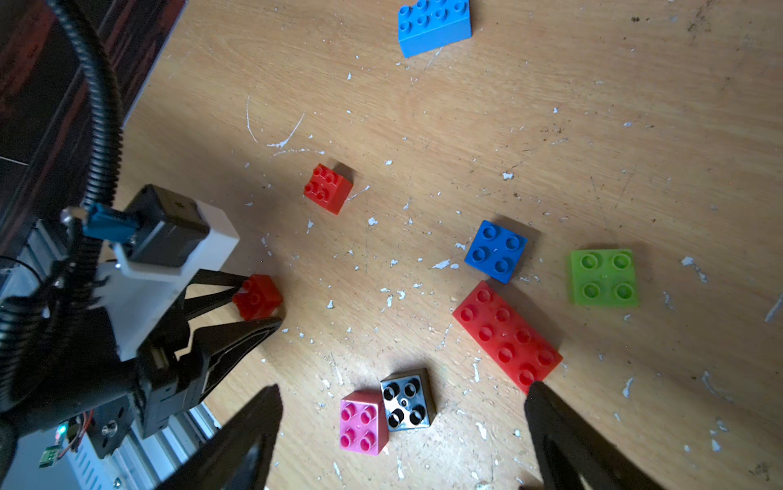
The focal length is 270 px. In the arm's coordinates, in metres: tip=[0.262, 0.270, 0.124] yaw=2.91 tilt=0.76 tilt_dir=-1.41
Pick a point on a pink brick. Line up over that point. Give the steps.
Pink brick: at (363, 415)
Spot straight below the gripper: (450, 352)
Offset right in the picture ≈ -0.061 m
Offset up in the picture ≈ -0.040 m
Picture right, in the arm's axes = (cos(yaw), sin(yaw)) = (cos(2.91), sin(2.91)) = (-0.973, 0.230)
Picture up, in the arm's axes = (-sin(yaw), cos(yaw)) = (-0.230, -0.973)
Move = offset right × picture right + offset up × picture up = -0.061 × (-0.973, 0.230) + (-0.040) × (-0.230, -0.973) = (0.069, 0.025) m
New position = tip + move = (0.262, 0.270) + (0.069, 0.025) = (0.331, 0.295) m
Length of the move = √(0.069² + 0.025²) = 0.073 m
Lined up to begin with (within 0.02 m)? 0.073 ≥ 0.02, so no
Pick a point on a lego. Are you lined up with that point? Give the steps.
Lego: at (518, 348)
Spot straight below the gripper: (450, 352)
Offset right in the picture ≈ 0.045 m
Offset up in the picture ≈ 0.008 m
Picture right, in the arm's axes = (cos(yaw), sin(yaw)) = (cos(2.91), sin(2.91)) = (-0.973, 0.230)
Picture up, in the arm's axes = (-sin(yaw), cos(yaw)) = (-0.230, -0.973)
Move = offset right × picture right + offset up × picture up = 0.045 × (-0.973, 0.230) + 0.008 × (-0.230, -0.973) = (-0.046, 0.003) m
New position = tip + move = (0.262, 0.270) + (-0.046, 0.003) = (0.216, 0.273) m
Length of the move = √((-0.046)² + 0.003²) = 0.046 m
Lined up (within 0.02 m)? 0.046 ≥ 0.02, so no
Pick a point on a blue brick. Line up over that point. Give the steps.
Blue brick: at (498, 246)
Spot straight below the gripper: (450, 352)
Offset right in the picture ≈ 0.038 m
Offset up in the picture ≈ 0.069 m
Picture right, in the arm's axes = (cos(yaw), sin(yaw)) = (cos(2.91), sin(2.91)) = (-0.973, 0.230)
Picture up, in the arm's axes = (-sin(yaw), cos(yaw)) = (-0.230, -0.973)
Move = offset right × picture right + offset up × picture up = 0.038 × (-0.973, 0.230) + 0.069 × (-0.230, -0.973) = (-0.053, -0.058) m
New position = tip + move = (0.262, 0.270) + (-0.053, -0.058) = (0.209, 0.212) m
Length of the move = √((-0.053)² + (-0.058)²) = 0.079 m
Lined up to begin with (within 0.02 m)? 0.079 ≥ 0.02, so no
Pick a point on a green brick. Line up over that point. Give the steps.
Green brick: at (602, 269)
Spot straight below the gripper: (450, 352)
Offset right in the picture ≈ 0.096 m
Offset up in the picture ≈ 0.051 m
Picture right, in the arm's axes = (cos(yaw), sin(yaw)) = (cos(2.91), sin(2.91)) = (-0.973, 0.230)
Picture up, in the arm's axes = (-sin(yaw), cos(yaw)) = (-0.230, -0.973)
Move = offset right × picture right + offset up × picture up = 0.096 × (-0.973, 0.230) + 0.051 × (-0.230, -0.973) = (-0.105, -0.028) m
New position = tip + move = (0.262, 0.270) + (-0.105, -0.028) = (0.157, 0.242) m
Length of the move = √((-0.105)² + (-0.028)²) = 0.109 m
Lined up to begin with (within 0.02 m)? 0.109 ≥ 0.02, so no
